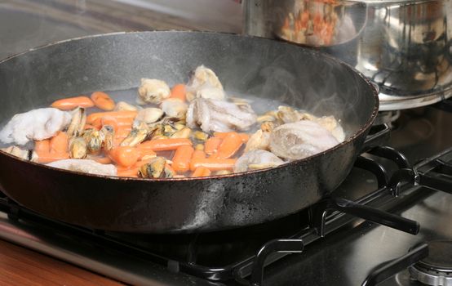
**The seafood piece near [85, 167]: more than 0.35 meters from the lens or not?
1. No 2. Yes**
2

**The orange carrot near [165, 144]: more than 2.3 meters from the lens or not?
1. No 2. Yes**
1

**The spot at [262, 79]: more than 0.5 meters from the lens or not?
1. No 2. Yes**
2

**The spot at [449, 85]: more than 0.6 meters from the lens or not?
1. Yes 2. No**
1

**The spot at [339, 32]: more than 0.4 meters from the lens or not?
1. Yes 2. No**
1

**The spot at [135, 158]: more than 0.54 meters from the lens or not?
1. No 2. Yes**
2

